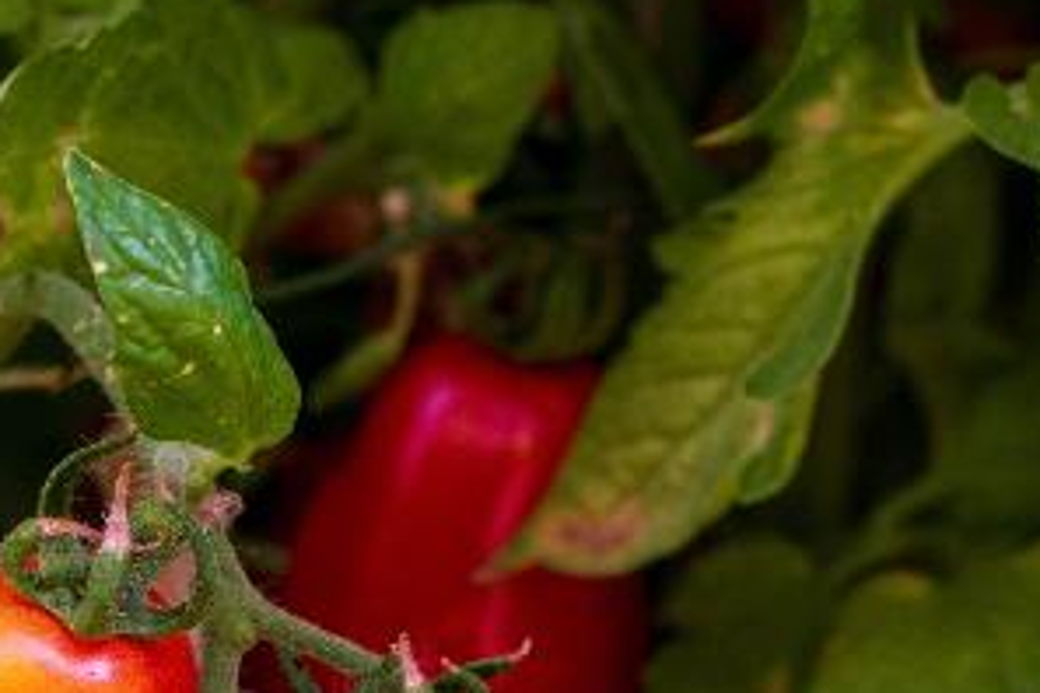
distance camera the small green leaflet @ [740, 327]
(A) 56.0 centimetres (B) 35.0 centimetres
A
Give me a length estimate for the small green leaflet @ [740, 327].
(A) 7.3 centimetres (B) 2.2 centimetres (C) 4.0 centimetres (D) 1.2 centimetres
A
